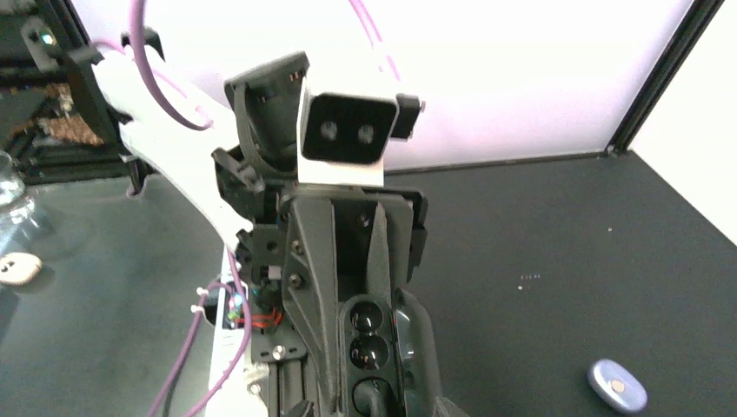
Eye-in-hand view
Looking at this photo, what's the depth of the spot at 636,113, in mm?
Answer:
796 mm
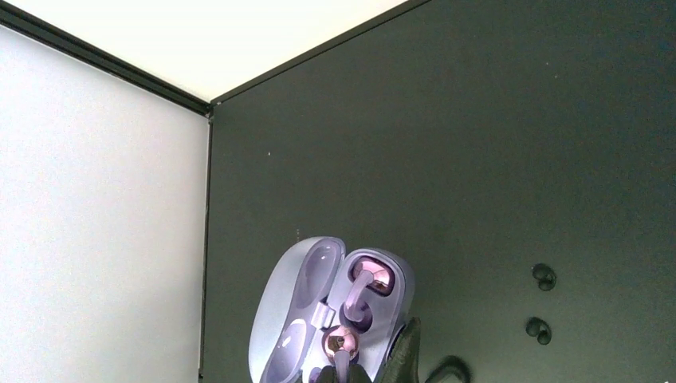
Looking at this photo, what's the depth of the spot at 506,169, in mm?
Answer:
467 mm
